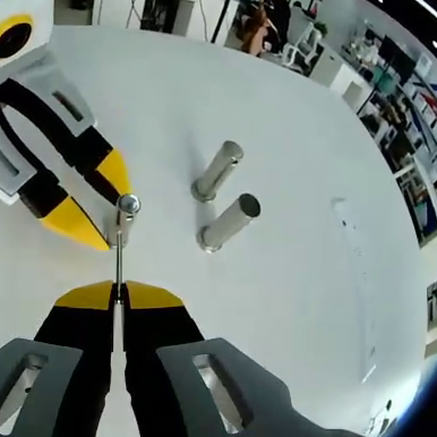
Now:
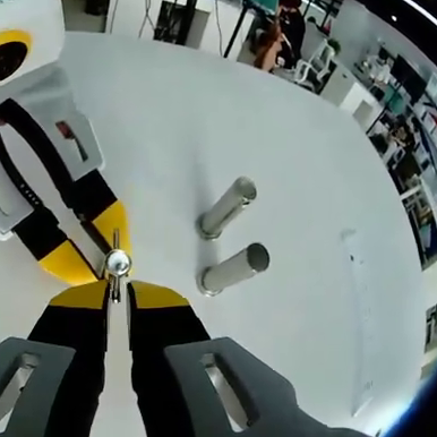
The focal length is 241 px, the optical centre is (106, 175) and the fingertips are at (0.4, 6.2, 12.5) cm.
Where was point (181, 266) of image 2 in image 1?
[182, 228]
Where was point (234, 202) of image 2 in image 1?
[224, 164]
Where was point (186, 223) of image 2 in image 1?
[182, 188]
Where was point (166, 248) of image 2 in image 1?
[167, 212]
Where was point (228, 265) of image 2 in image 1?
[223, 217]
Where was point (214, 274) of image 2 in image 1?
[212, 229]
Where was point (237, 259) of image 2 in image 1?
[231, 210]
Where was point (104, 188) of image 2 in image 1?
[101, 140]
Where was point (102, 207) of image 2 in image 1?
[102, 156]
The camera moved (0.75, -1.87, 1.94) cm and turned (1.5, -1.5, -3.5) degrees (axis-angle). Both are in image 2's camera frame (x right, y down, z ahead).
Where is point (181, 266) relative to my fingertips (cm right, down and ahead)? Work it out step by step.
Same point in image 1: (182, 228)
Lens distortion: too large to triangulate
Estimated depth ≈ 17.3 cm
Right of the camera ≈ 5.9 cm
Down from the camera ≈ 7.1 cm
Offset = (right, down, depth) - fingertips = (5.9, 7.1, 17.3) - (0.4, 6.2, 12.5) = (5.5, 0.9, 4.8) cm
Between the fingers? no
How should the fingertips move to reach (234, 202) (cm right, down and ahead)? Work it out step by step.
Same point in image 1: (224, 164)
Lens distortion: too large to triangulate
Estimated depth ≈ 14.9 cm
Right of the camera ≈ 8.9 cm
Down from the camera ≈ 1.8 cm
Offset = (right, down, depth) - fingertips = (8.9, 1.8, 14.9) - (0.4, 6.2, 12.5) = (8.5, -4.4, 2.4) cm
Between the fingers? no
